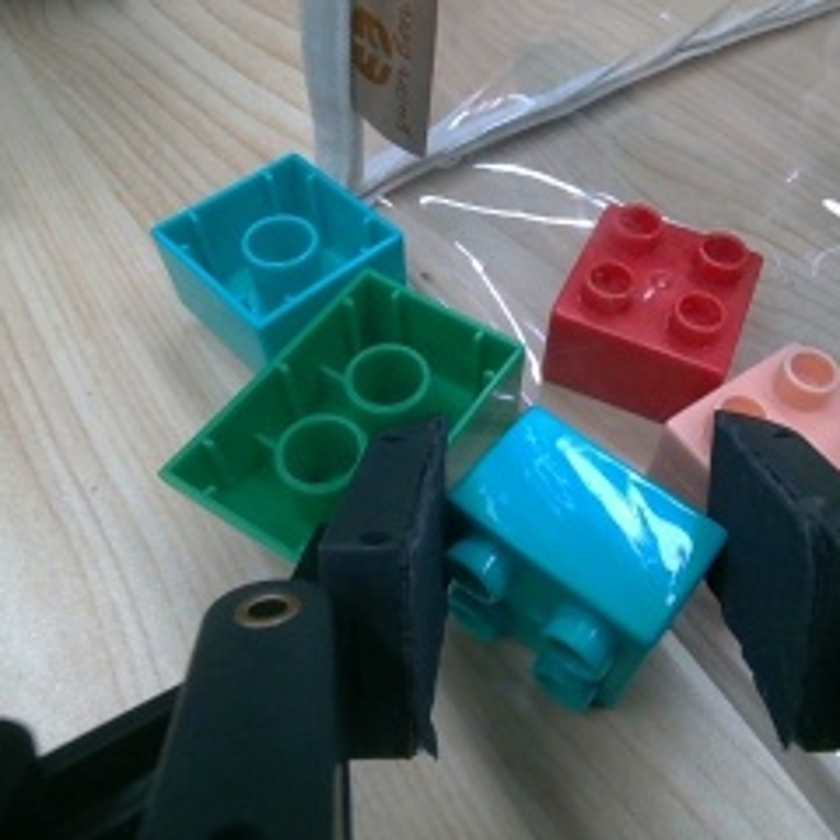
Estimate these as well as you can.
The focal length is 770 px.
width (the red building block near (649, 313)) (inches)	1.2
